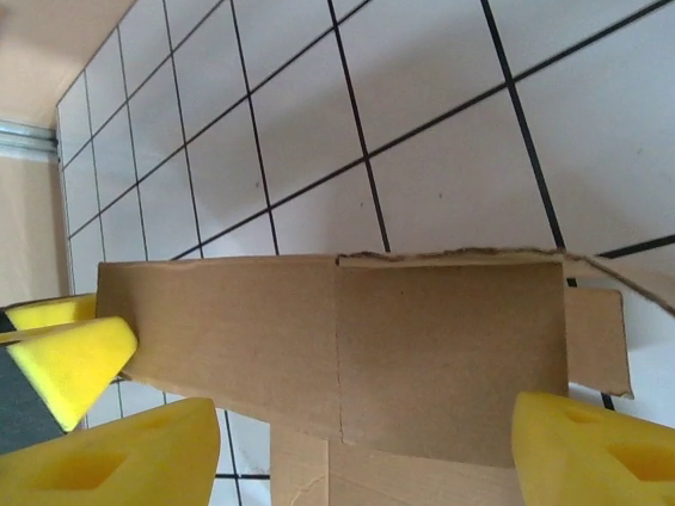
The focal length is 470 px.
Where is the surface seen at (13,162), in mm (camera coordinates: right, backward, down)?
(-487, -718, -136)

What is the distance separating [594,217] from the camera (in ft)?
0.708

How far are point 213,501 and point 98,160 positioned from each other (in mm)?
414

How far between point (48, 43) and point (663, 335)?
66.9cm

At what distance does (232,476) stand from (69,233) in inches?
16.77

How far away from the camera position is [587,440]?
0.069m

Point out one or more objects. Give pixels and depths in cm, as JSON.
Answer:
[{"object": "upright panel", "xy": [437, 350], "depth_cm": 10.3}]

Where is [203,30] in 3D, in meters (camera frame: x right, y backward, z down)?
(-0.123, -0.434, -0.205)

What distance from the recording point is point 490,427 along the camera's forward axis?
9.6 cm

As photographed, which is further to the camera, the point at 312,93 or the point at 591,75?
the point at 312,93

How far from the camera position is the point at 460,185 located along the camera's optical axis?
26.2 centimetres

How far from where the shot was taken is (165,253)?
0.474m

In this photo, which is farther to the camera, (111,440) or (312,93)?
(312,93)

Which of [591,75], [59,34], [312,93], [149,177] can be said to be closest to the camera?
[591,75]

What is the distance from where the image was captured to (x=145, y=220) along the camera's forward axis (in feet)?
1.652

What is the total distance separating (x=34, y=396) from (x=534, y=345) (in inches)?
6.08

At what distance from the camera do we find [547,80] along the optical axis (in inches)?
9.06

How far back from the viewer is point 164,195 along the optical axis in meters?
0.478
